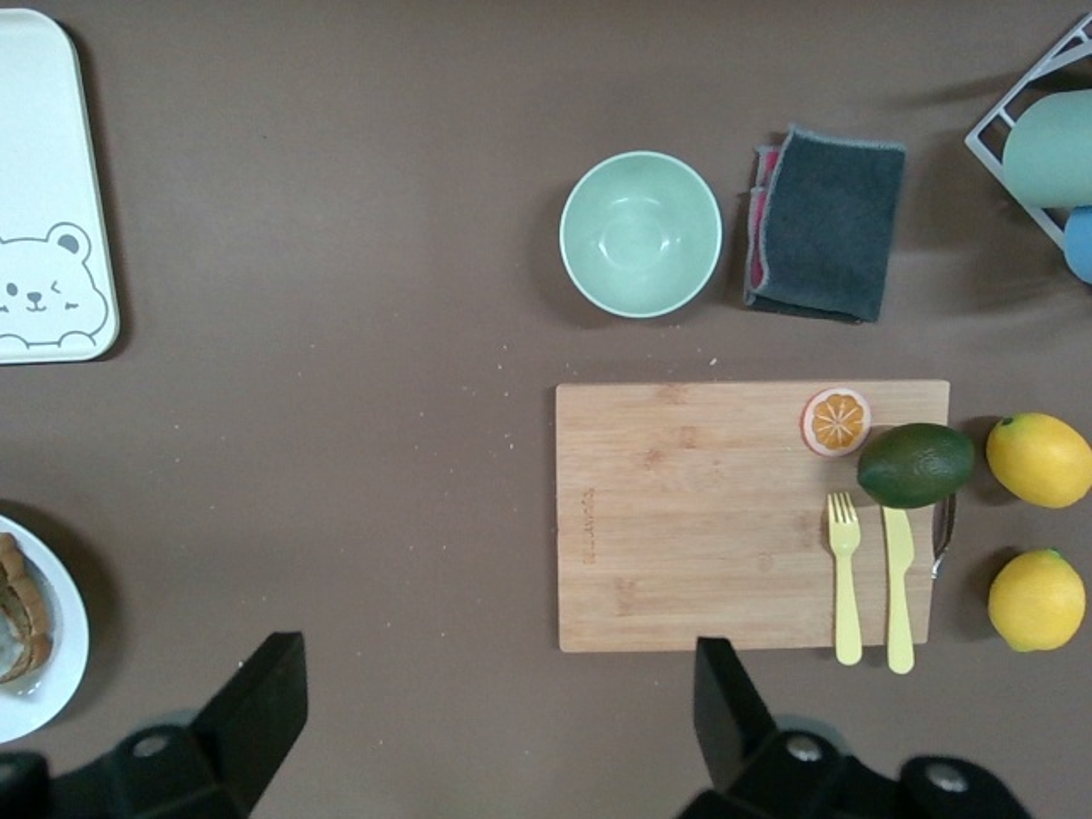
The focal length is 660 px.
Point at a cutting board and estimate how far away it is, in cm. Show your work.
Pixel: (691, 485)
Edge pixels: (752, 382), (755, 647)
Apparent span = √((755 - 752)² + (647 - 382)²) = 265 px
Actual span ≈ 23.5 cm
Distance = focal length × actual span / apparent span = 660 × 23.5 / 265 = 58.5 cm
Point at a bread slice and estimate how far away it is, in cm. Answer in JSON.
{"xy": [24, 613], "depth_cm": 56.3}
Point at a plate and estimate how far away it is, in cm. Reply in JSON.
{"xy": [31, 698], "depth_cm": 58.4}
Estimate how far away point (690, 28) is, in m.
0.514
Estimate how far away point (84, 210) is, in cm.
53.0
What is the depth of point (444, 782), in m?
0.618
